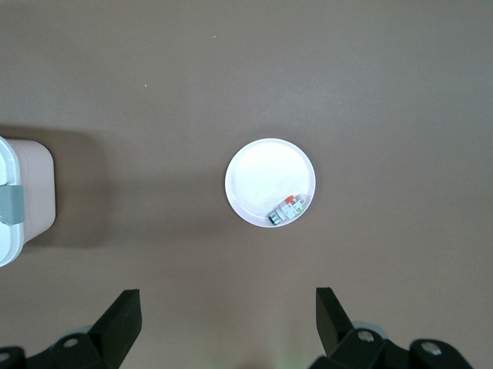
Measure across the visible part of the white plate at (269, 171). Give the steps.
Real span ≈ 18.5 cm
Edges: (225, 182), (315, 182)
Apparent span = 315 - 225 = 90 px
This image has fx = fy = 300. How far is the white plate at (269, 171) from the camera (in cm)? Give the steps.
Depth = focal length × real span / apparent span = 300 × 18.5 / 90 = 61.7 cm
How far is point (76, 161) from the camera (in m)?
0.62
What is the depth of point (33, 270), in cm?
66.7
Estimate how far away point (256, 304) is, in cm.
67.3
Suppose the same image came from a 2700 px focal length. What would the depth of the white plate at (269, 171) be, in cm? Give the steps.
Depth = focal length × real span / apparent span = 2700 × 18.5 / 90 = 555.0 cm
